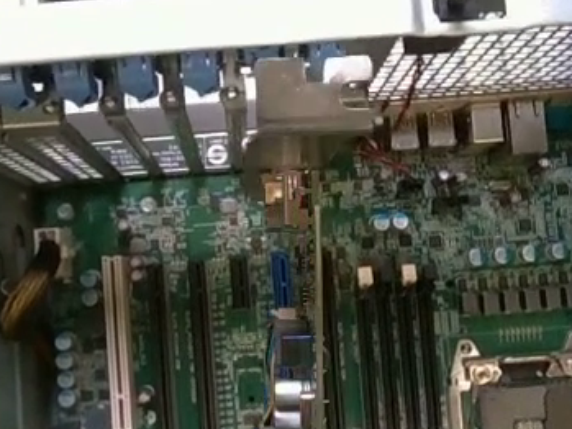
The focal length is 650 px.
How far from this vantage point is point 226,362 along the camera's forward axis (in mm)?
313

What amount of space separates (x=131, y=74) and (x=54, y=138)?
0.047 meters

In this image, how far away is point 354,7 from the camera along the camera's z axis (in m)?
0.180

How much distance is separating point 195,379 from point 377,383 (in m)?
0.089

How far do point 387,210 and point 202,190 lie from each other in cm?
9.3

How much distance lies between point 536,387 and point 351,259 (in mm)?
110

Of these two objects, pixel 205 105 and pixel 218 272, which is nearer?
pixel 205 105

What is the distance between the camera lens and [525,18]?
7.25 inches

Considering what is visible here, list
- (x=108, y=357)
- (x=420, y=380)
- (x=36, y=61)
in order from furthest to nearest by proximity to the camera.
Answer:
(x=420, y=380) > (x=108, y=357) > (x=36, y=61)

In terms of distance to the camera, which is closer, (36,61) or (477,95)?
(36,61)

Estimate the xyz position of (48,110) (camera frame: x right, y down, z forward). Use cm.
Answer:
(-8.0, -3.5, 21.3)

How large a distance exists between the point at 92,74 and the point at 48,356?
159mm

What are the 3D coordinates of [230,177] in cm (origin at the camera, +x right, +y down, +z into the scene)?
(-2.8, -1.8, 32.7)

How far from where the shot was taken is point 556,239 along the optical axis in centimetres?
33.2

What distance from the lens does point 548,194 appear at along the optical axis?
13.21 inches

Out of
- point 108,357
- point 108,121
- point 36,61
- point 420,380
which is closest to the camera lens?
point 36,61

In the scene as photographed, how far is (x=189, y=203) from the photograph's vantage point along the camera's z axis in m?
0.324

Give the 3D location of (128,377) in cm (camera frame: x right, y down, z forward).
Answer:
(-7.5, 7.7, 29.6)

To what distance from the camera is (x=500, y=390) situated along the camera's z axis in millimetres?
317

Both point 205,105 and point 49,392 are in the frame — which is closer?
point 205,105

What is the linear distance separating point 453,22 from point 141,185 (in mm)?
187

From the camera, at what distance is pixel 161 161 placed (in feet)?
0.950

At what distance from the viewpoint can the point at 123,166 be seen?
0.290 meters
